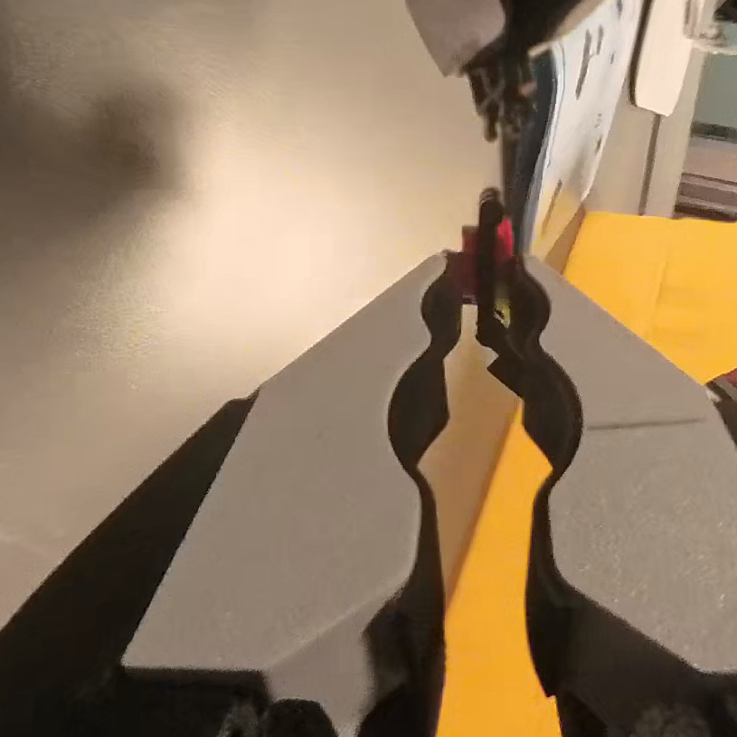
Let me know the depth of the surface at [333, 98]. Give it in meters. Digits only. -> 0.157
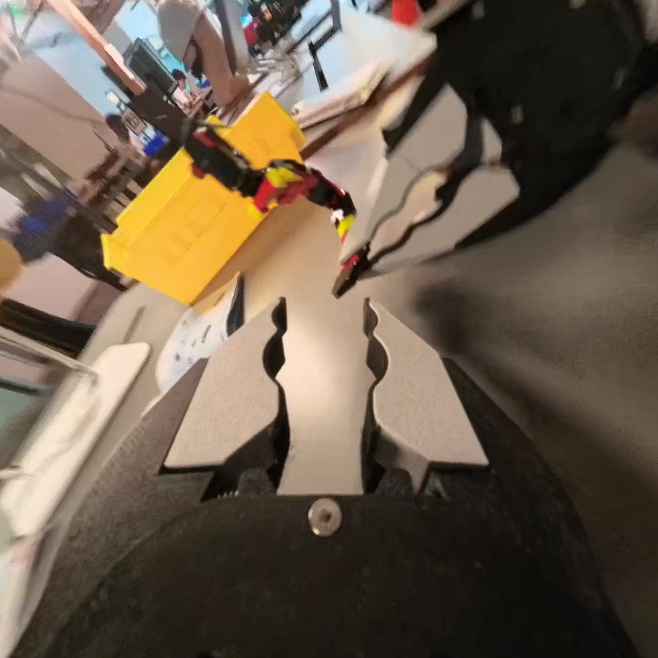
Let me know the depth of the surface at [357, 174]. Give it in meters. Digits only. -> 0.327
